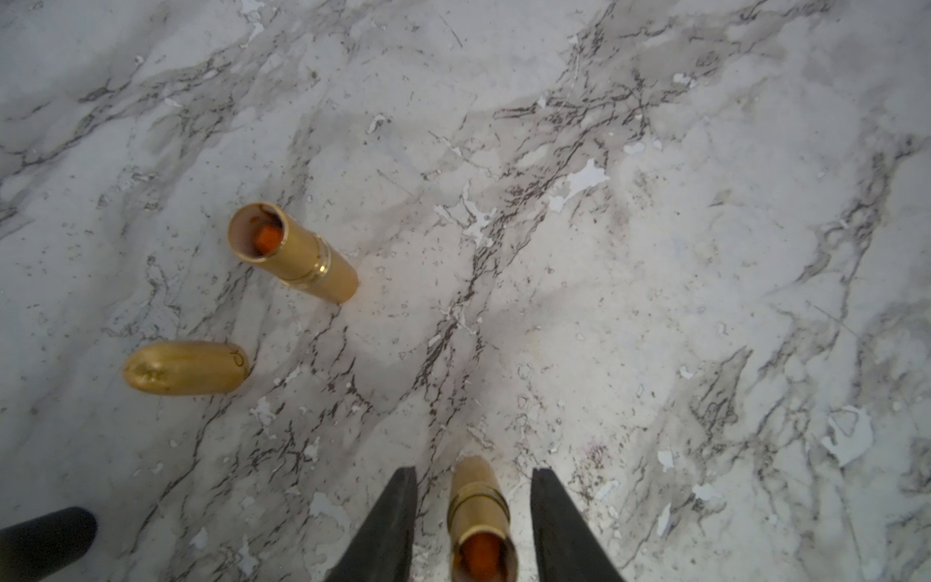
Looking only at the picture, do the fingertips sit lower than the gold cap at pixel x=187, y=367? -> yes
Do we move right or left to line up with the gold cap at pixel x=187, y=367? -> left
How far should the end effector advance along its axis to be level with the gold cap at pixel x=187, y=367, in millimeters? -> 25
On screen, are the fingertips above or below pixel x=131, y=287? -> below
